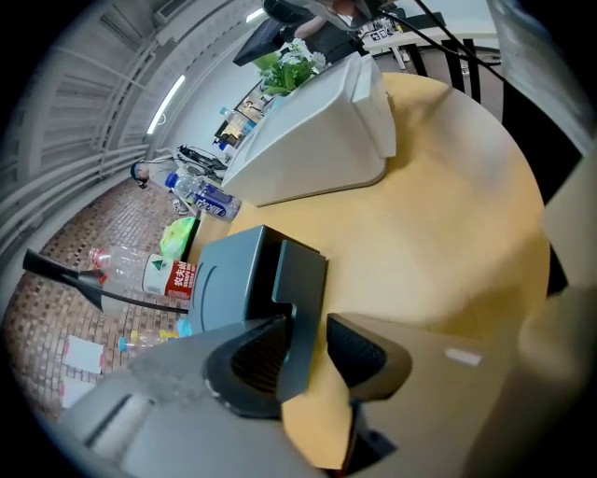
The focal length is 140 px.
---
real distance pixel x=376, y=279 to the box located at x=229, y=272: 12cm
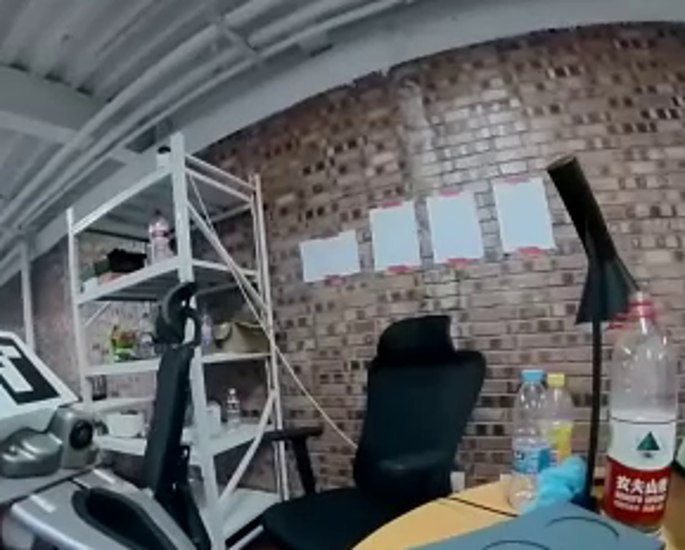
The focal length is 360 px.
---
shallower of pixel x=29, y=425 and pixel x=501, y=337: Pixel x=29, y=425
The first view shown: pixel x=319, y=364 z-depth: 10cm
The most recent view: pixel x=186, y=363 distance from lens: 76cm
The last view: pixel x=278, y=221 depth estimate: 194cm
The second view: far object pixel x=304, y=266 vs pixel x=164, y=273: Pixel x=304, y=266
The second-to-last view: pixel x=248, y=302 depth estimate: 9cm
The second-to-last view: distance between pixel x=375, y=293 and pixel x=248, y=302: 9cm
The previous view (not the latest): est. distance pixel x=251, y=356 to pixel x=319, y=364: 7cm
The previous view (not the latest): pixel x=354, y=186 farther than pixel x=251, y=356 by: 7cm
